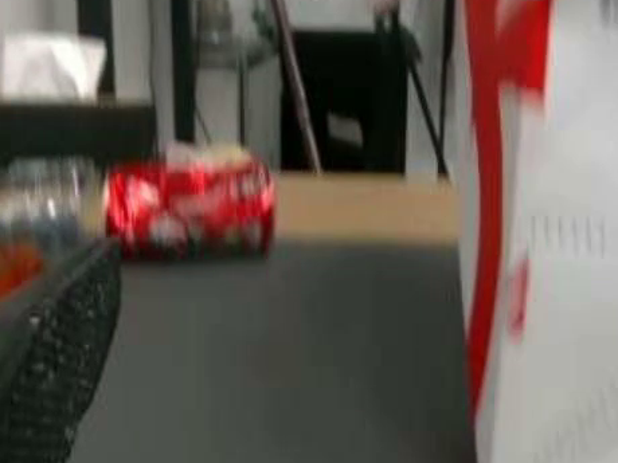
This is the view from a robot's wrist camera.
Between the surface at (x=269, y=384) and the surface at (x=108, y=167), the one lying at greater depth is the surface at (x=108, y=167).
Straight-line distance, the surface at (x=485, y=377) to the surface at (x=269, y=384): 6.1 inches.
The camera depth at the surface at (x=606, y=3) is 8.4 inches.
The distance separating the surface at (x=294, y=408) and the surface at (x=429, y=350) is roughly 4.0 inches.
The depth of the surface at (x=429, y=350) is 16.2 inches.
